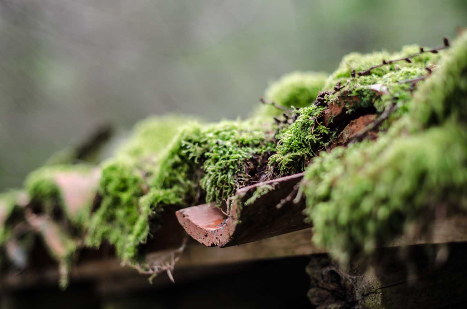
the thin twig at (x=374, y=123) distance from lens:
17 in
